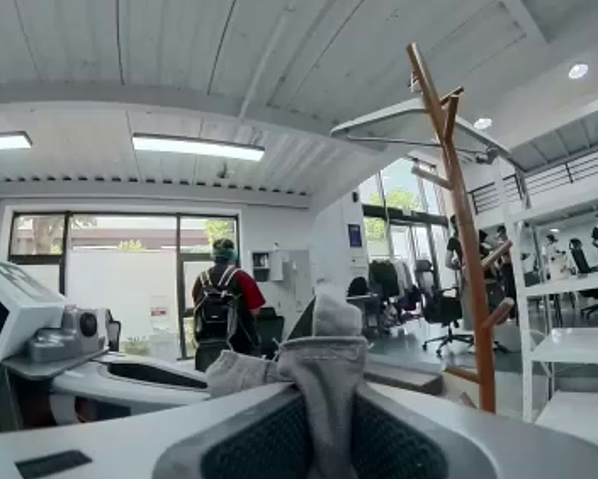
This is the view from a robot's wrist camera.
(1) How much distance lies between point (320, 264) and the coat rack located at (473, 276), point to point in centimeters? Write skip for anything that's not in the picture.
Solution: Approximately 406 cm.
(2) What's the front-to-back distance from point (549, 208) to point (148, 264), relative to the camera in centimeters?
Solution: That's about 259 cm.
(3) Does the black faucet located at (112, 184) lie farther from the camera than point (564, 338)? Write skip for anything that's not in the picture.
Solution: skip
